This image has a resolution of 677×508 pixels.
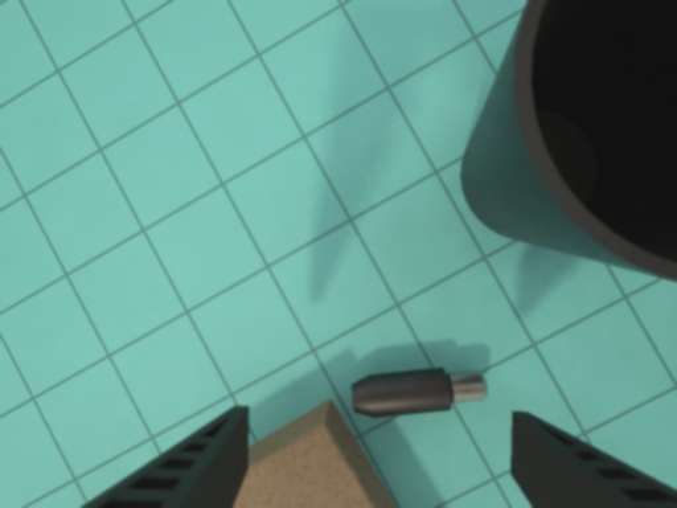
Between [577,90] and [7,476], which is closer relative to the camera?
[577,90]

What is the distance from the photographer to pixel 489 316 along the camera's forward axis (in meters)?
0.153

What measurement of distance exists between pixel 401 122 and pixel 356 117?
0.058ft

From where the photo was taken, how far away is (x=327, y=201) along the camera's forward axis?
15.7cm

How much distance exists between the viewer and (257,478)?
0.441 feet

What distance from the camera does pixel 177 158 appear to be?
0.162m

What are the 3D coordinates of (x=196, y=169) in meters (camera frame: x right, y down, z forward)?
(-0.058, -0.034, 0.161)

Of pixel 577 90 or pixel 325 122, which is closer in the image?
pixel 577 90

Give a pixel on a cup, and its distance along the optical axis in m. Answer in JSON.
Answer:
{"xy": [586, 132], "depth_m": 0.145}

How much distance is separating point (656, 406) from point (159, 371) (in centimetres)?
19.3

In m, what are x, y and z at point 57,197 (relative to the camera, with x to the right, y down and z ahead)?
(-0.117, -0.023, 0.165)

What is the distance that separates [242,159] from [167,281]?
58mm

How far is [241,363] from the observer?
160 millimetres

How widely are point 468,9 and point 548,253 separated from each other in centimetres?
9.8

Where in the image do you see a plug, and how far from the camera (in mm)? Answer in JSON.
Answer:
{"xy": [415, 392], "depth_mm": 140}

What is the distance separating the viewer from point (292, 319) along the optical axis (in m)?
0.158

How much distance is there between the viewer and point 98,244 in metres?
0.164

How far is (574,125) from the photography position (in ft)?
0.481
